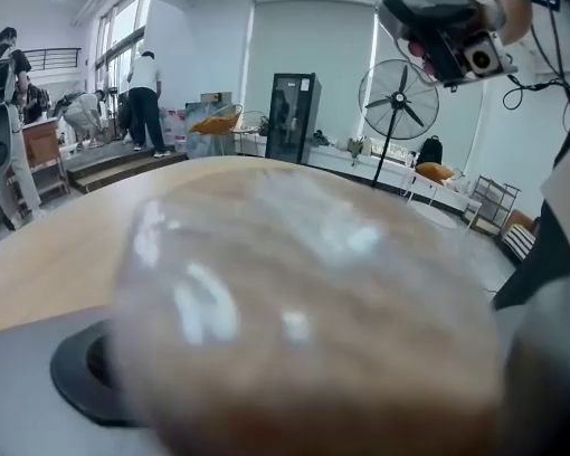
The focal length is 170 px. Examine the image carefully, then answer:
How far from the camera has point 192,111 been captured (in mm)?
1739

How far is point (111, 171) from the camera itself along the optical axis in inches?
47.52

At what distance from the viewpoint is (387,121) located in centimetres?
143.0

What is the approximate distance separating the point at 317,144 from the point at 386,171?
41.19 inches

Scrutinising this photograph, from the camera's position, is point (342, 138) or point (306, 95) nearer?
point (306, 95)

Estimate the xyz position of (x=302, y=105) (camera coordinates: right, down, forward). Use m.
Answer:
(0.185, -1.125, 1.322)

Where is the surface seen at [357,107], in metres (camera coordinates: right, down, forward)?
(1.062, -1.659, 1.952)

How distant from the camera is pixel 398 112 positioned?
1350 mm

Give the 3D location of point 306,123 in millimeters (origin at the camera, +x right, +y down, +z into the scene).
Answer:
(224, -974, 1400)

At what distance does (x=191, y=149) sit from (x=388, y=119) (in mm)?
2565

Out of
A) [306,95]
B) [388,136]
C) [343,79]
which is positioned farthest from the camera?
[343,79]

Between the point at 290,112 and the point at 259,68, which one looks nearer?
the point at 290,112

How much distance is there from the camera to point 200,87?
2026mm

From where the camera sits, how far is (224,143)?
215.2 cm

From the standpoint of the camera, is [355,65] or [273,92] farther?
[355,65]

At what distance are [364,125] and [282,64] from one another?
4.996ft

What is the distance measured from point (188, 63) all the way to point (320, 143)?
271.1cm

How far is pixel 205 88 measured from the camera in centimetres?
203.1

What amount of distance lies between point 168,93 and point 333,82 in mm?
2981

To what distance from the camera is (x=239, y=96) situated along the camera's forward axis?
206.6 centimetres

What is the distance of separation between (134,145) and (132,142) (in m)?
0.239

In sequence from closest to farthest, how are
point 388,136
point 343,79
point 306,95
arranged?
1. point 306,95
2. point 388,136
3. point 343,79

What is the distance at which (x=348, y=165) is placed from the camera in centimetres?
223.0
